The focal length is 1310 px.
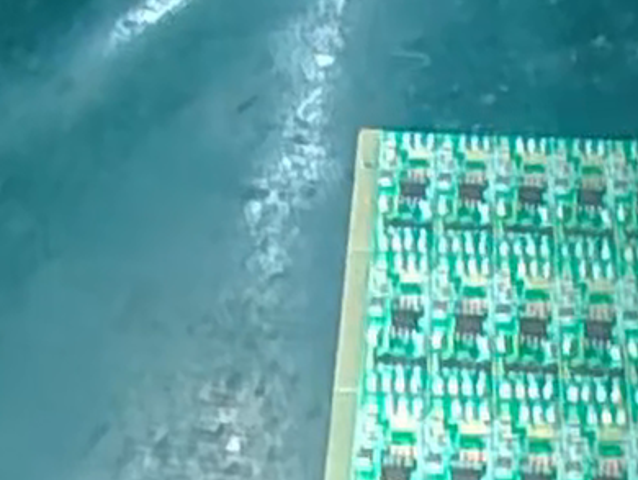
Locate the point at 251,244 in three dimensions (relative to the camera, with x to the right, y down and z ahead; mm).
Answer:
(-14, 1, 265)

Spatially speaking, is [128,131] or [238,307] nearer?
[238,307]

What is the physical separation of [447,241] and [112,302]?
6.7 centimetres

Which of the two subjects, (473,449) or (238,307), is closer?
(473,449)

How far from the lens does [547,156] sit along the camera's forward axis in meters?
0.273

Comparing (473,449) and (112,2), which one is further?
(112,2)

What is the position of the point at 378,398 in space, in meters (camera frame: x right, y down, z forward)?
(0.011, 0.029, 0.238)

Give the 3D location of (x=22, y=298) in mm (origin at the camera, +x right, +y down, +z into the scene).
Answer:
(-58, 11, 258)

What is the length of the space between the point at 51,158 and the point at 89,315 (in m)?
0.043

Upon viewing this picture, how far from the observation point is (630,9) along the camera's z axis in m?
0.303

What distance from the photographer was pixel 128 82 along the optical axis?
29.3 cm

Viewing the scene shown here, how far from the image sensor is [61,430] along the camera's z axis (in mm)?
238

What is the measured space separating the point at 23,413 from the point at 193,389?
31 mm

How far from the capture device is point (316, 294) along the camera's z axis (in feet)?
0.836

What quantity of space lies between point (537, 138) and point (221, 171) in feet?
0.221

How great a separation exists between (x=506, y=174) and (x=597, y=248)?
2.5 cm

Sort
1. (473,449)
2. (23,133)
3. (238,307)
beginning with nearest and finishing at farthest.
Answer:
(473,449), (238,307), (23,133)

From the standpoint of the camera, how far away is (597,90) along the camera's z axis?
0.290 metres

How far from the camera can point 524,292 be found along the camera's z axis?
0.251 metres

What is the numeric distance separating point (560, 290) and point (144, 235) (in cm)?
8.4

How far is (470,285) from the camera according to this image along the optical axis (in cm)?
25.3

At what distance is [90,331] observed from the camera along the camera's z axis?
0.252 metres

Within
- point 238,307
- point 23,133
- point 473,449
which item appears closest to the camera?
point 473,449
